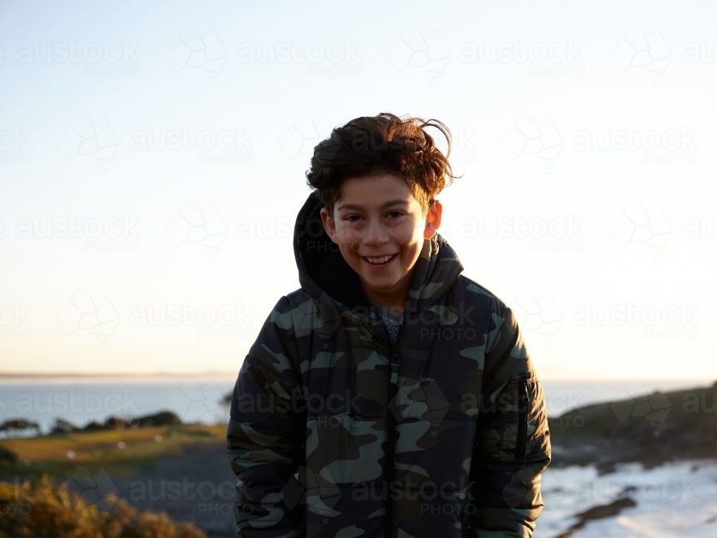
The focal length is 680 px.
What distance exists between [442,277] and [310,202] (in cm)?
59

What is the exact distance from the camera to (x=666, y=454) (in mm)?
8553

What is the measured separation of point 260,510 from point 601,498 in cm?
670

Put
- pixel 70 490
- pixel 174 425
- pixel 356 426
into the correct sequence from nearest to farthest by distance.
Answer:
1. pixel 356 426
2. pixel 70 490
3. pixel 174 425

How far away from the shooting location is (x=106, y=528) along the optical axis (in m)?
6.02

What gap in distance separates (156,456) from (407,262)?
6.26 m

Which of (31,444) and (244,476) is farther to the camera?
(31,444)

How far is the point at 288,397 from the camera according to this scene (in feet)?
7.55

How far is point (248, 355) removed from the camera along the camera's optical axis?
2.36 meters

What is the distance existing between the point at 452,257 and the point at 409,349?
1.25 feet

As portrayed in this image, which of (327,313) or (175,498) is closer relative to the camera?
(327,313)

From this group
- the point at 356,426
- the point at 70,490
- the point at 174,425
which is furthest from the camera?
the point at 174,425

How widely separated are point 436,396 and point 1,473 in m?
5.92

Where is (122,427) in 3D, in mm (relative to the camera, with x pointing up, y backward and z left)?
(-1981, -8514, 2945)

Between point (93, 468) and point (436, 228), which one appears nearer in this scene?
point (436, 228)

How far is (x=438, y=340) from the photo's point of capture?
2317 mm

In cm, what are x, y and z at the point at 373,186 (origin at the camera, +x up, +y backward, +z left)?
(28, -233, -5)

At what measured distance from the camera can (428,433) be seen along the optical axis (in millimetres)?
2232

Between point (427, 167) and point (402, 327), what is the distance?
24.1 inches

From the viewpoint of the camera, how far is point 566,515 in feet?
24.6

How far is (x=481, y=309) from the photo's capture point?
7.70 ft

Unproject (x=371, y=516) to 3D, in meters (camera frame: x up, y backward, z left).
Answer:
(-0.80, -2.20, -0.04)

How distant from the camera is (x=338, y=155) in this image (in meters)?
2.40
